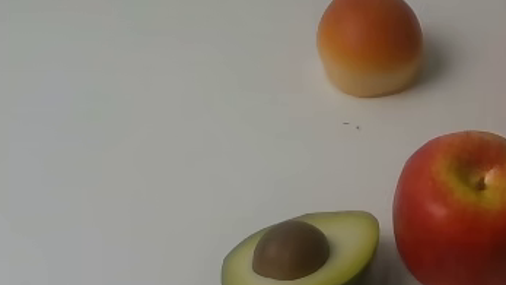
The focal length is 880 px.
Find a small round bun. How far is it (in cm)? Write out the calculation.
Pixel: (371, 41)
Edge pixels: (318, 41), (422, 41)
Span in pixels = 422 - 318 = 104 px
Real span ≈ 6.5 cm
Depth = focal length · real span / span in pixels = 880 · 6.5 / 104 = 55.0 cm
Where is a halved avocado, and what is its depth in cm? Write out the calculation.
Pixel: (299, 278)
Edge pixels: (222, 270), (368, 270)
Span in pixels = 368 - 222 = 146 px
Real span ≈ 7.3 cm
Depth = focal length · real span / span in pixels = 880 · 7.3 / 146 = 44.0 cm
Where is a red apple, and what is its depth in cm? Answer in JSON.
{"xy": [474, 205], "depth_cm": 42.3}
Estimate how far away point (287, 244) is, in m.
0.440
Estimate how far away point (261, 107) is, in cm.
56.5
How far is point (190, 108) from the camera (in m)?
0.565
